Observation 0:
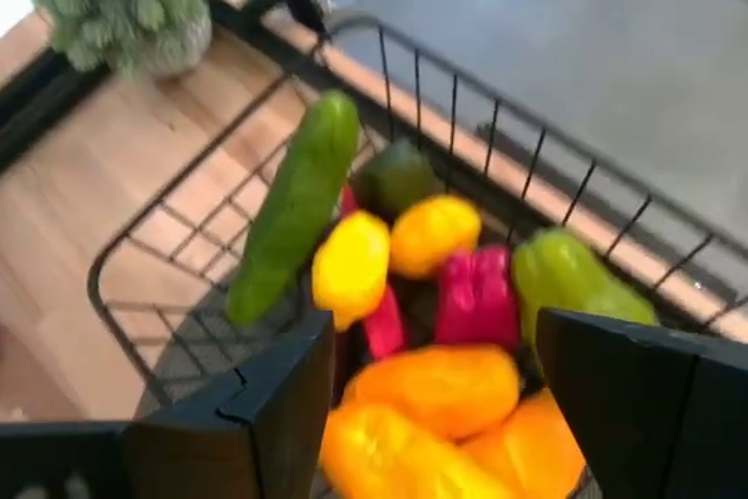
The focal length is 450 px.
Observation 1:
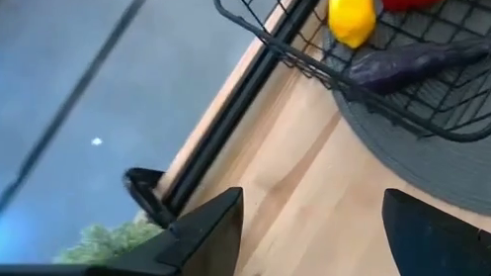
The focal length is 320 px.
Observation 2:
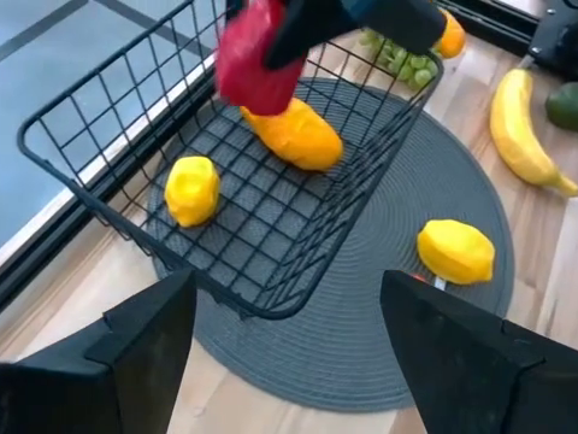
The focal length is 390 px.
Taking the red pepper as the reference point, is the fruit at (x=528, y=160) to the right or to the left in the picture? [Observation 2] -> Right.
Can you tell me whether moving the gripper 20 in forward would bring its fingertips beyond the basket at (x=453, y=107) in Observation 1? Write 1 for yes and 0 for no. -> 1
